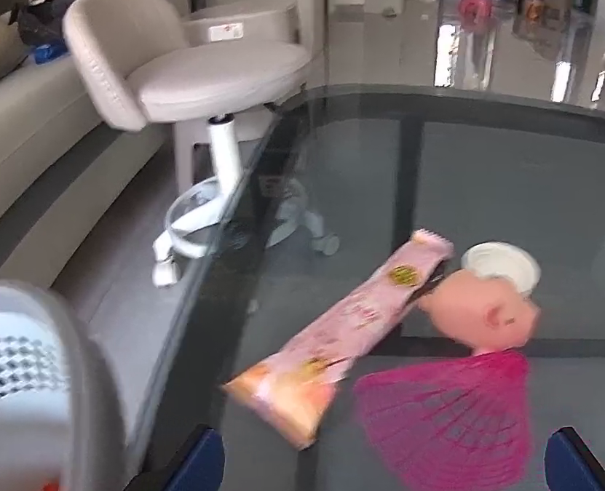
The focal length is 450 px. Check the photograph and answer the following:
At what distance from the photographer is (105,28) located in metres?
0.62

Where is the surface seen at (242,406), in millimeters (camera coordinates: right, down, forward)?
(-28, 68, 184)

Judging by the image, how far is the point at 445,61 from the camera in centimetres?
243.2

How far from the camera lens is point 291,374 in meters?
0.17

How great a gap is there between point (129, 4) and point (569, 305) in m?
0.83

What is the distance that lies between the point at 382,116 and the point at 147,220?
0.80m

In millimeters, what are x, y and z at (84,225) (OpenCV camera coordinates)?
(-439, -52, 822)

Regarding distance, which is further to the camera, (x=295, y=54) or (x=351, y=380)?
(x=295, y=54)

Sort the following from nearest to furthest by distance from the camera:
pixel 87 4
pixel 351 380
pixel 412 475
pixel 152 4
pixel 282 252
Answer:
pixel 412 475
pixel 351 380
pixel 282 252
pixel 87 4
pixel 152 4

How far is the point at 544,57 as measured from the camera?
8.924 feet

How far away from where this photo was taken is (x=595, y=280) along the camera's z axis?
228 mm

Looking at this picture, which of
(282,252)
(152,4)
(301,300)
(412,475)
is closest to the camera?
(412,475)

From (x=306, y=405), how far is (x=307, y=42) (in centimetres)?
227.1

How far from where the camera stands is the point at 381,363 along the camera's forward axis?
19.3cm

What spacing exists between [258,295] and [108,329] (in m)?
0.69

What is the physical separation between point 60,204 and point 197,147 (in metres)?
0.43

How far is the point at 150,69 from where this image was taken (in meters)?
0.71

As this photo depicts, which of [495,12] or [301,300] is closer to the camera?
[301,300]

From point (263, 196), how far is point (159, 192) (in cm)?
94.8

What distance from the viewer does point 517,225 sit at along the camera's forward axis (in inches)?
10.99

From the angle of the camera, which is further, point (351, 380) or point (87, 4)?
point (87, 4)

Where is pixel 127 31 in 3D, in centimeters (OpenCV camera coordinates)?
(-32.3, -38.5, 69.0)

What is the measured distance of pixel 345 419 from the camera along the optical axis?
173 mm
